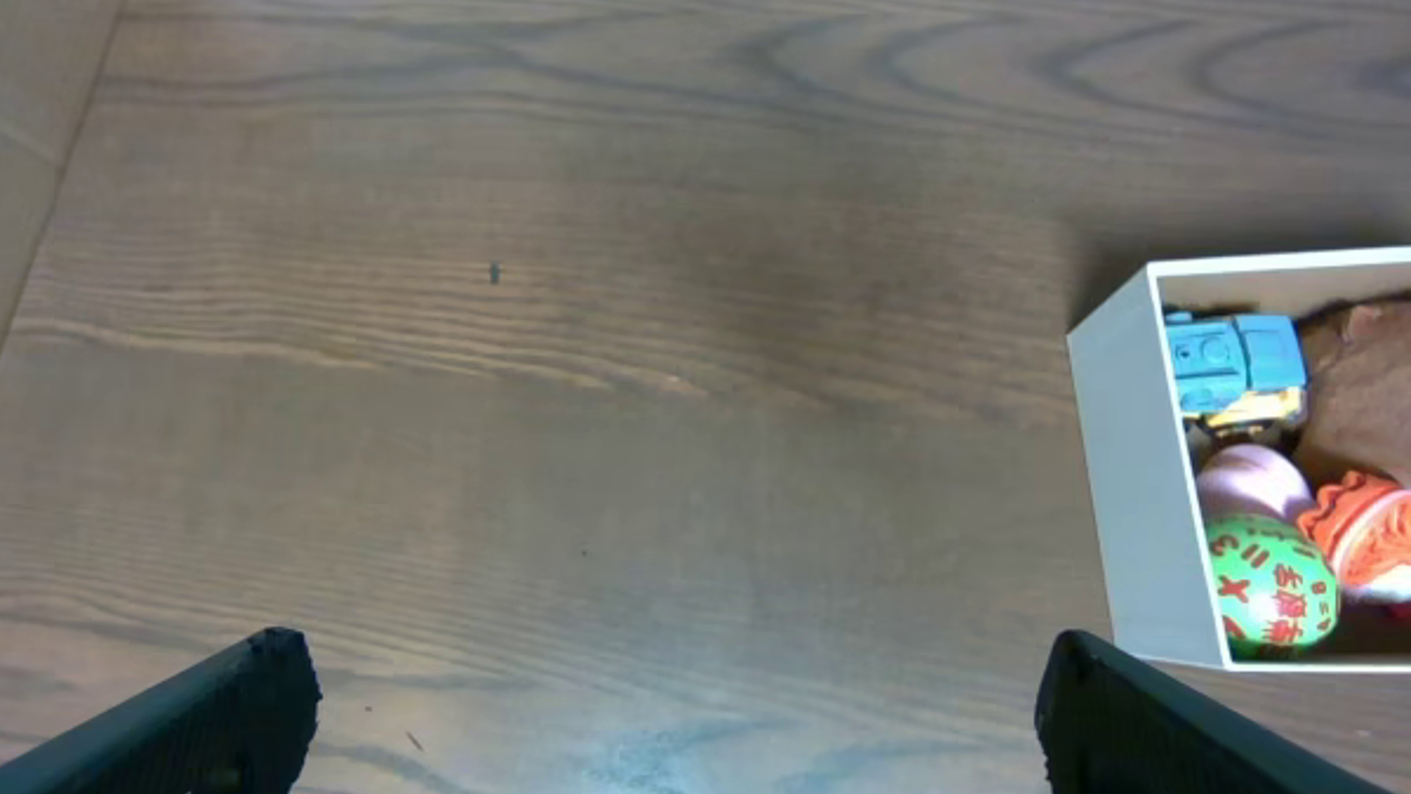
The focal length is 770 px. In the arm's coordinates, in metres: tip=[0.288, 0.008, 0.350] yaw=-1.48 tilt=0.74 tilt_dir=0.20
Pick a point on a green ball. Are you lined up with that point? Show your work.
Green ball: at (1273, 576)
Spot straight below the gripper: (720, 634)
Error right in the image ~ 0.241 m
Error up in the image ~ 0.026 m
Image right, in the arm's axes = (cos(yaw), sin(yaw)) = (cos(-1.48), sin(-1.48)) = (0.091, -0.996)
Image up, in the arm's axes = (-sin(yaw), cos(yaw)) = (0.996, 0.091)
Move = error right * image right + error up * image up = 0.241 * (0.091, -0.996) + 0.026 * (0.996, 0.091) = (0.048, -0.238) m
Goal = tip + move = (0.288, 0.008) + (0.048, -0.238) = (0.336, -0.230) m
Distance to move = sqrt(0.048**2 + (-0.238)**2) = 0.243 m
Lined up (within 0.02 m)? 0.243 >= 0.02, so no
